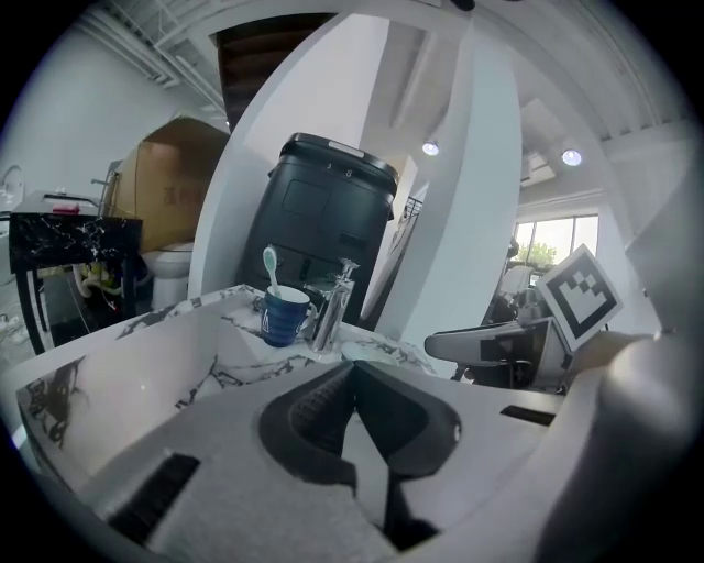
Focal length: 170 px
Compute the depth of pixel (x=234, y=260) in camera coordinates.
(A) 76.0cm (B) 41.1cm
A
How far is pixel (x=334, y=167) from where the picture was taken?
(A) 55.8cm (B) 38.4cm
A
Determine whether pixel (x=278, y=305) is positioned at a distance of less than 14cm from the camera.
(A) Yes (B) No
B
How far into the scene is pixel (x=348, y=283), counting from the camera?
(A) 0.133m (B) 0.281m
B
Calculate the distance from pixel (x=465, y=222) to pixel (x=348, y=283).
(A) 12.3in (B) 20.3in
A
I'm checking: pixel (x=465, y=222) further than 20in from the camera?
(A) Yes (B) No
B
